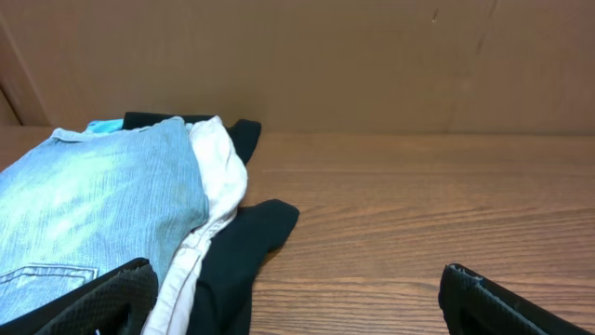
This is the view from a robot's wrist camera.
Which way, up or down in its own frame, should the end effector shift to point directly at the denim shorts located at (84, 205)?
down
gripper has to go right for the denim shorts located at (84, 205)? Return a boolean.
false
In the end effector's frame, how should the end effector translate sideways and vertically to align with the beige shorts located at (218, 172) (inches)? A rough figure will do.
4 inches left; 4 inches down
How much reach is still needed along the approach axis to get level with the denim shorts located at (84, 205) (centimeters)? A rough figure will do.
approx. 16 centimeters
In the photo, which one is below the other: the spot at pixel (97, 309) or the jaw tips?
the spot at pixel (97, 309)
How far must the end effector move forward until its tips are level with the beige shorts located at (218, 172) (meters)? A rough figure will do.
approx. 0.26 meters
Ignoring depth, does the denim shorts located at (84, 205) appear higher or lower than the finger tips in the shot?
higher
